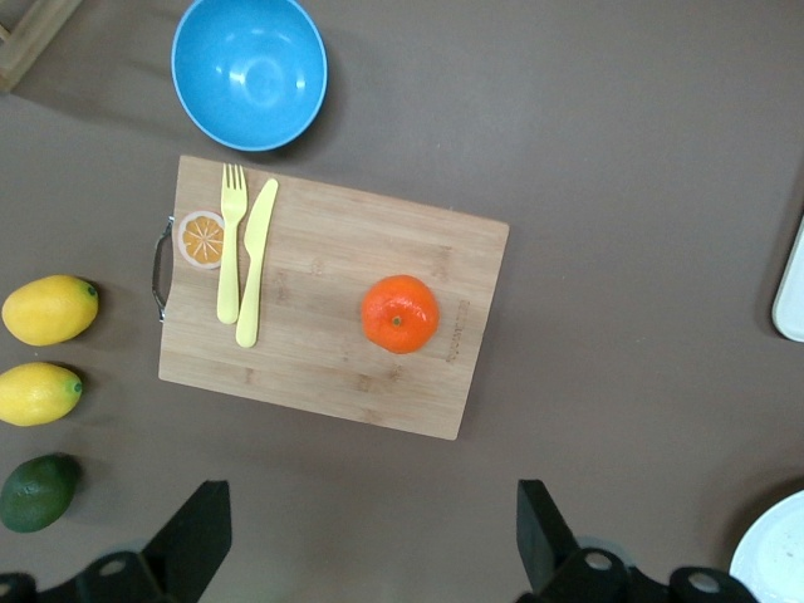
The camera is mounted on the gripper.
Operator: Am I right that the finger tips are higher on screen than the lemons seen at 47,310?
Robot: no
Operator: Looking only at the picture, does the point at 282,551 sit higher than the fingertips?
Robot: no
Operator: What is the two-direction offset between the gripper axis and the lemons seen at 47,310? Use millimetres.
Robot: 329 millimetres left; 33 millimetres up
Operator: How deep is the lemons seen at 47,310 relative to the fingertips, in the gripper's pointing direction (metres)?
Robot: approximately 0.294 metres
